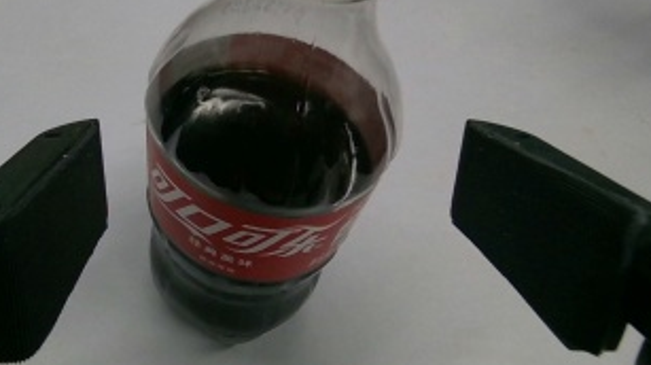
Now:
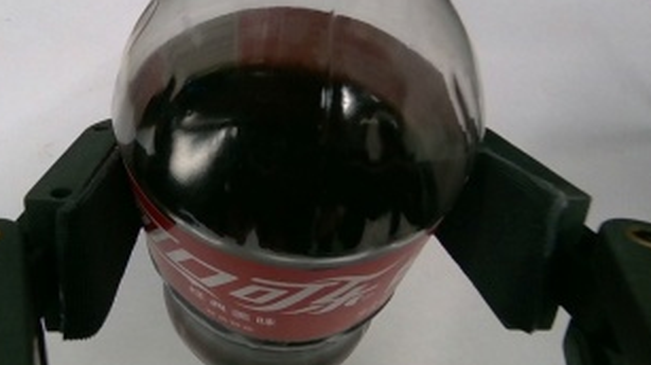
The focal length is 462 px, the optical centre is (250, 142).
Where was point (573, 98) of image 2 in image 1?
out of view
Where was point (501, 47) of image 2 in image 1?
out of view
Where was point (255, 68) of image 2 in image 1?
moved
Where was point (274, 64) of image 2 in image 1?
moved
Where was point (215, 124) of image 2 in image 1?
moved
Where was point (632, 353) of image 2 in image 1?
on the gripper
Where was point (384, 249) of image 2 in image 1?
on the gripper
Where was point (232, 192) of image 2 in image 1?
moved
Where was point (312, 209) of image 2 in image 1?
moved
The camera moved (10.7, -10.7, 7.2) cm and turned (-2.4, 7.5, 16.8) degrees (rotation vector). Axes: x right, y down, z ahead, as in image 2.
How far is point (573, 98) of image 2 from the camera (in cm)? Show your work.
Same point in image 1: out of view, so can't triangulate
Depth by eye: about 28.3 cm
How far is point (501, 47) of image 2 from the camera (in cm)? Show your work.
Same point in image 1: out of view, so can't triangulate
Depth by eye: about 31.2 cm
